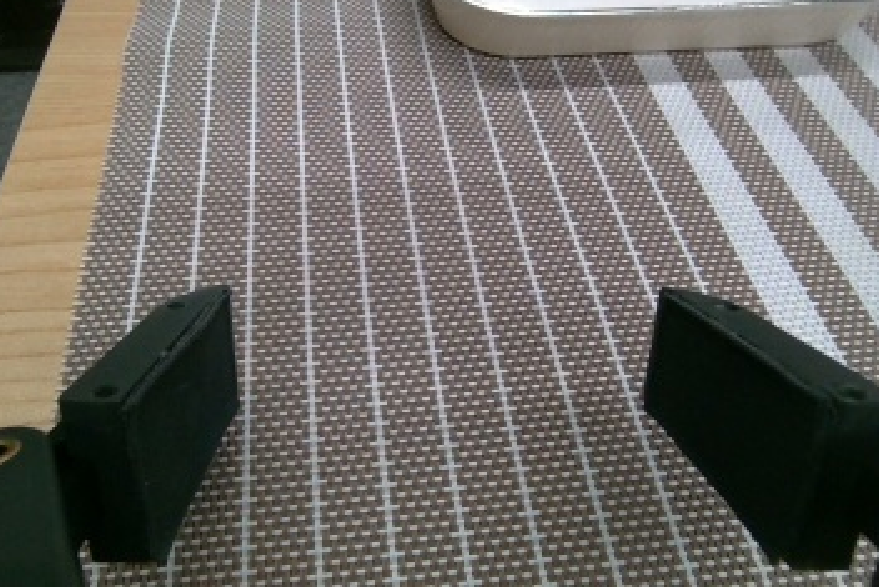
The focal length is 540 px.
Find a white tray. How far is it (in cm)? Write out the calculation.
Position in the image: (528, 21)
Edges: (443, 22), (855, 22)
Apparent span = 855 - 443 = 412 px
Actual span: about 12.2 cm
Distance from the camera = focal length * actual span / apparent span = 540 * 12.2 / 412 = 16.0 cm
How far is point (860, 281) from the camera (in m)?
0.125
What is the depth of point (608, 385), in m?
0.111
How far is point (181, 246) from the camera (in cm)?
12.7
